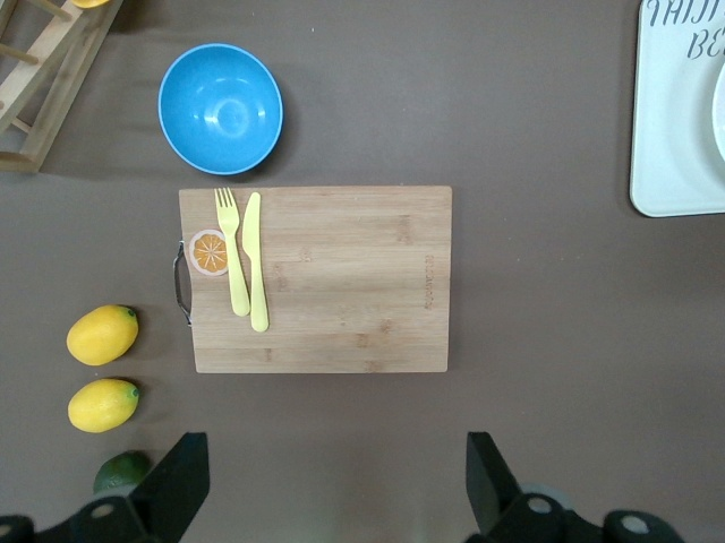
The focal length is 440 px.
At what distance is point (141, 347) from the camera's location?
22.76 inches

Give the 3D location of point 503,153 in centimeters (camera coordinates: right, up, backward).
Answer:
(16.5, 14.8, -52.5)

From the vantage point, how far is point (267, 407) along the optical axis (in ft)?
1.947

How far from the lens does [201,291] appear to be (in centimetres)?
54.7

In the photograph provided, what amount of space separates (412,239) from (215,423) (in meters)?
0.367

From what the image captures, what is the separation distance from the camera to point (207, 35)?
1.646 feet

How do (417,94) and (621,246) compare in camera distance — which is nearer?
(417,94)

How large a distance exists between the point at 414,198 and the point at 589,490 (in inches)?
18.95

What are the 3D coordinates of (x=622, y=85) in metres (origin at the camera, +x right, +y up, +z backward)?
(0.301, 0.224, -0.510)

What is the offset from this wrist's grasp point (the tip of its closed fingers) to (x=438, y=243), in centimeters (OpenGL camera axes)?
(9.9, 10.2, -36.9)

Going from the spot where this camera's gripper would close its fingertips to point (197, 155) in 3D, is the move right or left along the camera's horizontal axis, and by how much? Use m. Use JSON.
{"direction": "left", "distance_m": 0.178}

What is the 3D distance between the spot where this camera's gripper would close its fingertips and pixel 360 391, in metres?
0.433

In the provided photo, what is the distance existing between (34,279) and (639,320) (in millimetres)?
784

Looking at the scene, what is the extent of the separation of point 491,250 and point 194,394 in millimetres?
435

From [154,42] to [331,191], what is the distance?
266mm

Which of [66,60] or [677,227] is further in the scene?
[677,227]

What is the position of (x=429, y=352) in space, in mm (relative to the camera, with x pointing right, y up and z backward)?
(81, -97, -561)

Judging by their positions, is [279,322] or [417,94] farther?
[279,322]

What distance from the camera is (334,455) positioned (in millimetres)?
607

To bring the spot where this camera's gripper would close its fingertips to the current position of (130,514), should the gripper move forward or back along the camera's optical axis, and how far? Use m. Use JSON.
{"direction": "back", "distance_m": 0.062}

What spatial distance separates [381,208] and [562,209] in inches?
8.83

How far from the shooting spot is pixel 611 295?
22.02 inches

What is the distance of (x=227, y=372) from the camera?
0.570 meters

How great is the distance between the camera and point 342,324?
0.555 metres

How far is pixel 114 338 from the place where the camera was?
20.75 inches
